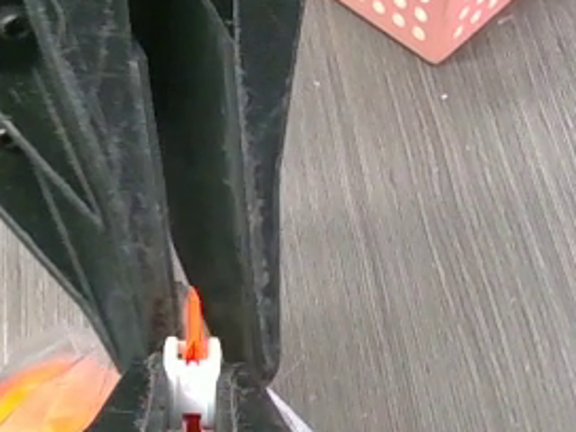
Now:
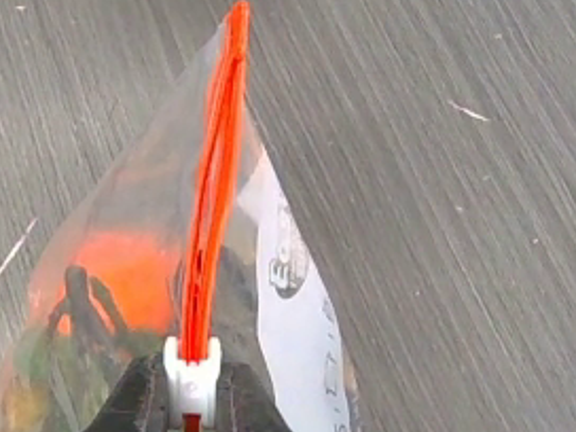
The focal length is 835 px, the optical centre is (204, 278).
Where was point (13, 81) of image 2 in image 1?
hidden
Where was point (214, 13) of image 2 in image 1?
[406, 137]
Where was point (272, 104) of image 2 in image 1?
[453, 247]
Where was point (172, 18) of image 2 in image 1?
[361, 137]
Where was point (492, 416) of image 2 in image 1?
out of view
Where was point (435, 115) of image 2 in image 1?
out of view
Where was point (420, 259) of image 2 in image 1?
out of view
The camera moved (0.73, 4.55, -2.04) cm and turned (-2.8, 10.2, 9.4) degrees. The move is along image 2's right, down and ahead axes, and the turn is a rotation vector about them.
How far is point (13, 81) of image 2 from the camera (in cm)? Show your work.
In image 1: hidden, so can't triangulate
Depth: about 47.9 cm
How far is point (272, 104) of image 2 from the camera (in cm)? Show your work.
In image 1: (453, 247)
Lens distortion: small
With the camera's turn undone = (453, 247) rotated by (2.8, -10.2, -9.4) degrees = (288, 181)
Parallax in y = 181 - 104 = 77 px
Pixels from centre = 181 - 278 = -97 px
Depth = (focal length * move down - pixels from centre * move ahead) / parallax = (835 * 4.55 - (-97) * (-2.04)) / 77 = (3799.25 - 197.88) / 77 = 3601.37 / 77 = 46.8 cm
